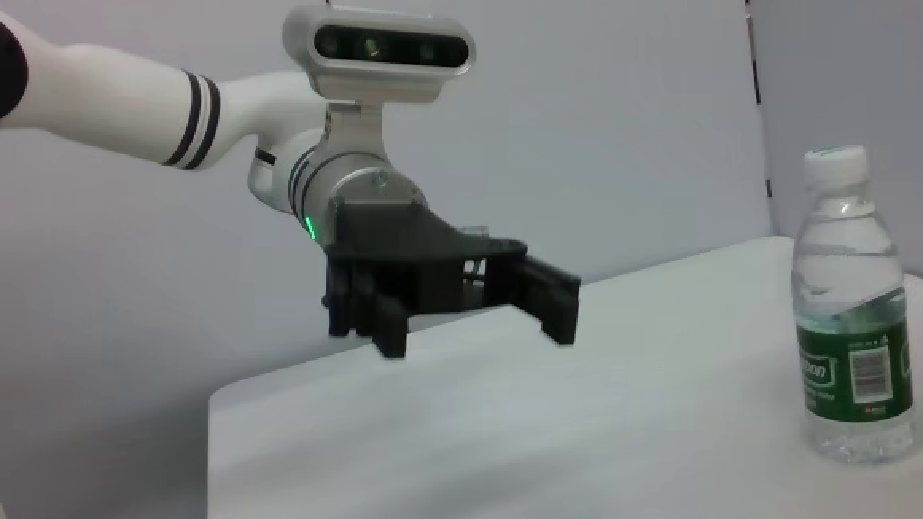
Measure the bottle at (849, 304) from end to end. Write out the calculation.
True size ≈ 17.8 cm
Opposite edges: (833, 148), (866, 463)
Size in pixels = √((866 − 833)² + (463 − 148)²) = 317 px
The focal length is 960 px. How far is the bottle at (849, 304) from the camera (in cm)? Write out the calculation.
Distance = focal length × true size / size in pixels = 960 × 17.8 / 317 = 53.9 cm
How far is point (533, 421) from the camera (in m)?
0.686
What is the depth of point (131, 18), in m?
0.818
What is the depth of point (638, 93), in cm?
95.8
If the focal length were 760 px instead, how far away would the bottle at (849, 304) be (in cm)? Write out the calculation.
Distance = focal length × true size / size in pixels = 760 × 17.8 / 317 = 42.7 cm
